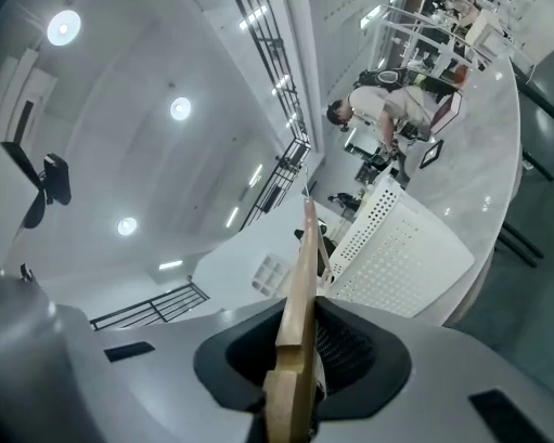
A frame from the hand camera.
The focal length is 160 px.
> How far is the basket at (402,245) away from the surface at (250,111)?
6.69 m
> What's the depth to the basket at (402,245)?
0.23 m
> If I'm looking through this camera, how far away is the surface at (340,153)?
5.73 m
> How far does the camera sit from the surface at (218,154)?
5.86 m
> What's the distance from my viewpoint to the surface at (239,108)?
5.26 m
